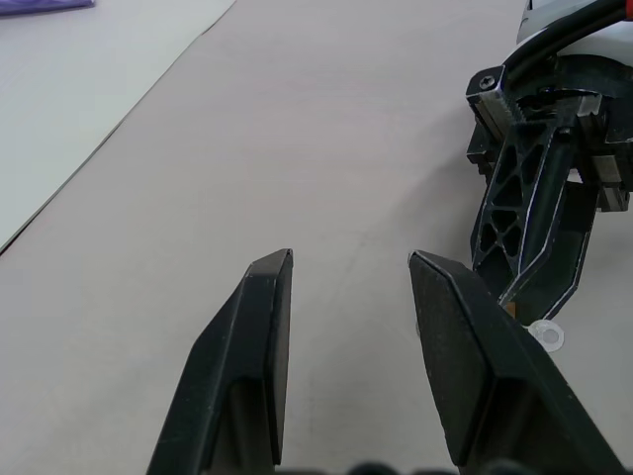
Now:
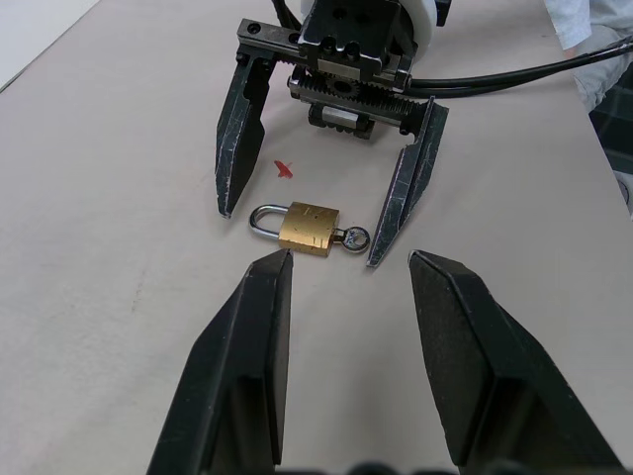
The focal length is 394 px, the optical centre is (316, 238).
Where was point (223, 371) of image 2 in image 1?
on the gripper
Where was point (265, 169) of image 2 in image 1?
hidden
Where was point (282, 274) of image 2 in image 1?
on the gripper
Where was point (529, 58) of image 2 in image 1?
out of view
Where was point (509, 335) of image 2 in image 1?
on the gripper
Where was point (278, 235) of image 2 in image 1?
hidden
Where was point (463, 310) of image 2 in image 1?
on the gripper
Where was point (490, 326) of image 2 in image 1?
on the gripper
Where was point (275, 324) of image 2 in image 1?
on the gripper
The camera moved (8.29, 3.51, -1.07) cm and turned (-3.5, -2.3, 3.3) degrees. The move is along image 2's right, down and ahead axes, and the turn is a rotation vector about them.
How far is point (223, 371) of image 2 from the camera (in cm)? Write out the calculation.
In image 1: it moves with the camera, so can't triangulate
Depth ~ 6.2 cm
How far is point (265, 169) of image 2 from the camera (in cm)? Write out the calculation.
In image 1: hidden, so can't triangulate
Depth ~ 20.3 cm
